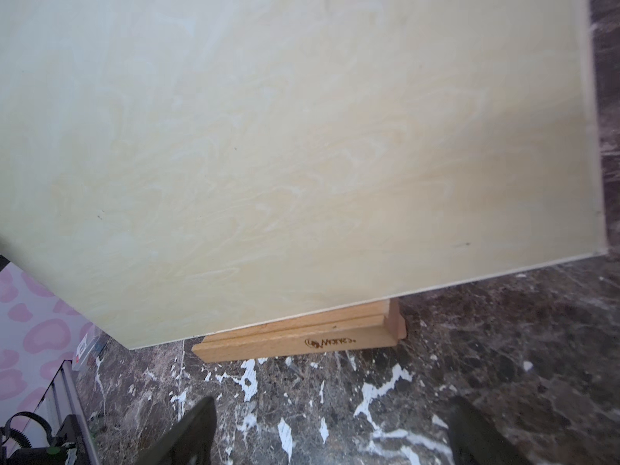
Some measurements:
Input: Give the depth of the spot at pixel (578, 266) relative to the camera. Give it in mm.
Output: 141
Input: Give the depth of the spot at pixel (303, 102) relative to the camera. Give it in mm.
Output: 111
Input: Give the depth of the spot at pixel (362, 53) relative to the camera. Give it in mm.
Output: 96
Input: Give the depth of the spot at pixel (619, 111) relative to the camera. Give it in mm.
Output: 164
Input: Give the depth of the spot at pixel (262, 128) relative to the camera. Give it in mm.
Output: 122
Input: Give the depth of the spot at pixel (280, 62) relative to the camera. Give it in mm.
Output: 105
